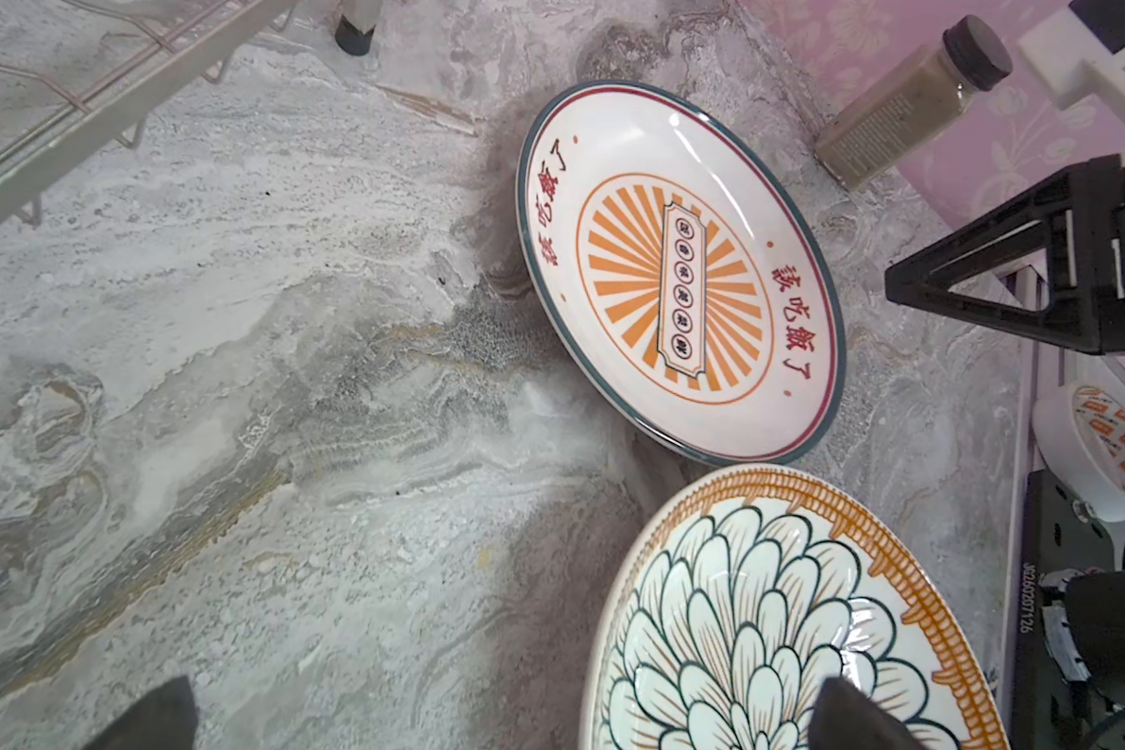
Prompt: teleop here, will the small bottle fit between the pads at 8 centimetres open? Write 1 for yes and 0 for no.
Response: 1

Prompt: From where this photo was taken, how far away is the small bottle? [cm] Round it.
Response: 40 centimetres.

